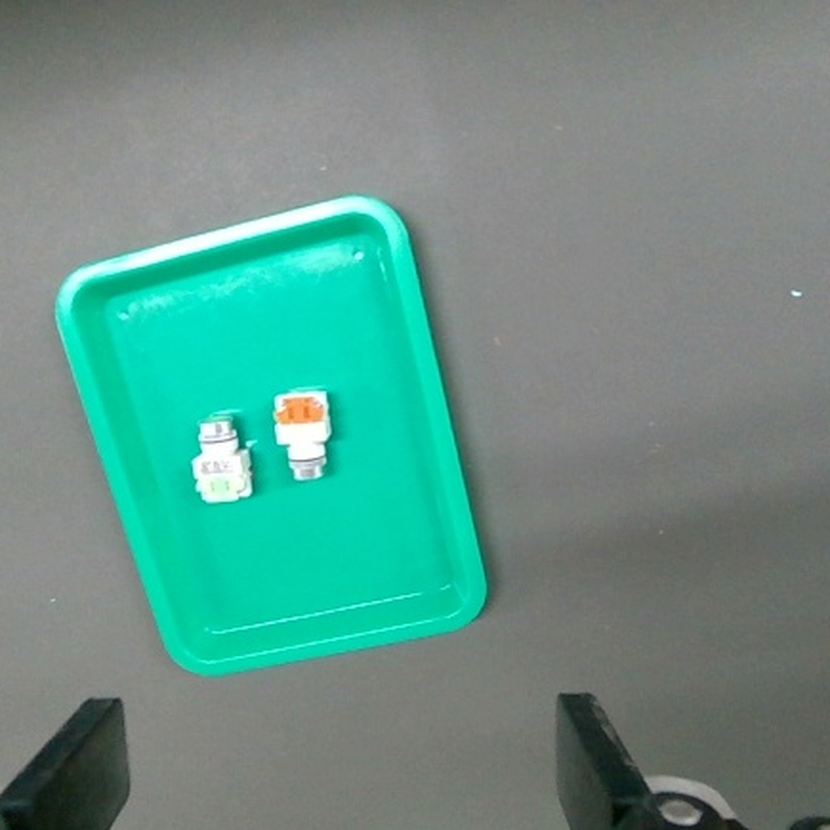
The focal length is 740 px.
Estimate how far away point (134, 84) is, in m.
0.522
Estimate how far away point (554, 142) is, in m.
0.512
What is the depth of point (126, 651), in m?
0.629
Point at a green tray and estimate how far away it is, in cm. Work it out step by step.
Pixel: (184, 332)
Edge pixels: (221, 232), (326, 652)
Apparent size = √((326 - 221)² + (652 - 232)²) = 433 px
Physical size ≈ 32.8 cm
Distance = focal length · physical size / apparent size = 740 · 32.8 / 433 = 56.1 cm
